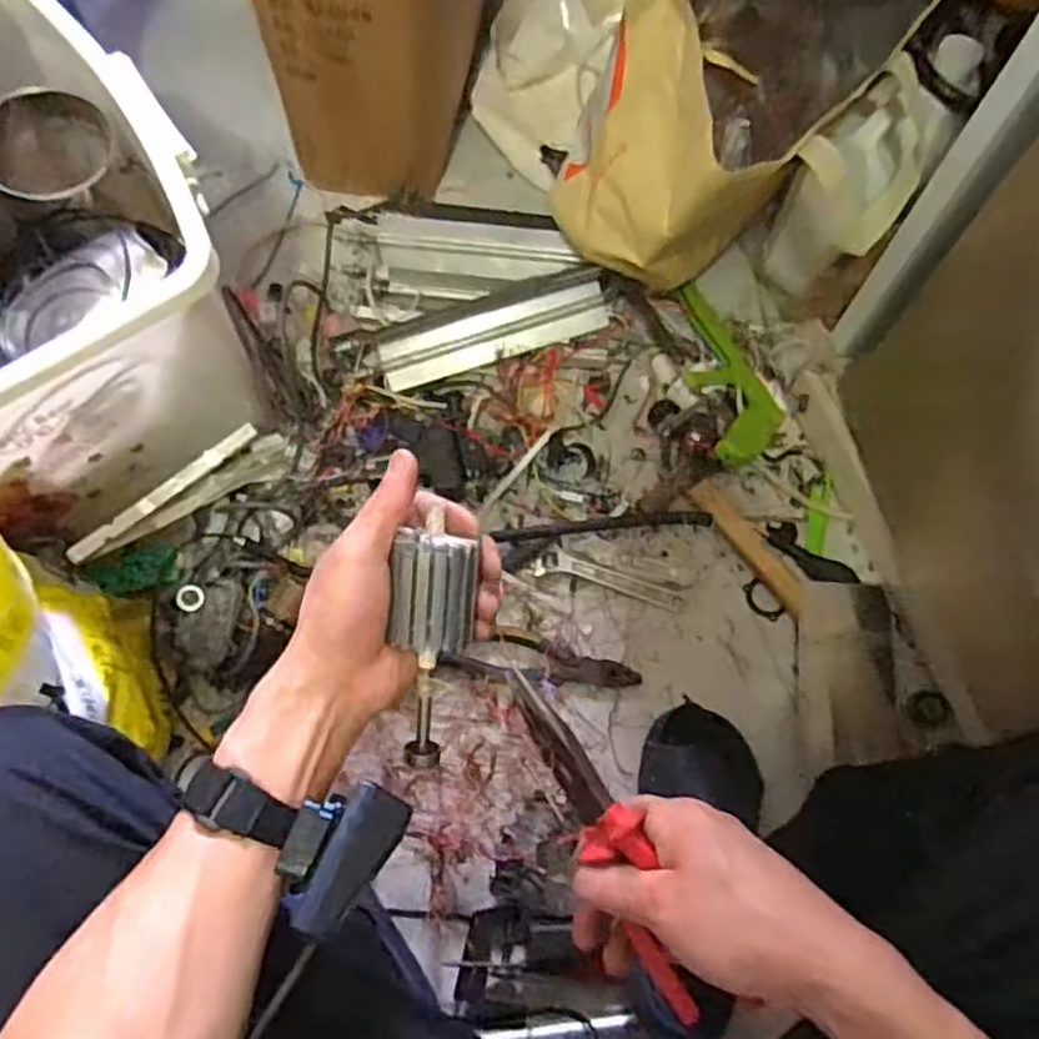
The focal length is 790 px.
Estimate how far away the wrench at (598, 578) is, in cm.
80.2
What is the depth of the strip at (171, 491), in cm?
73.6
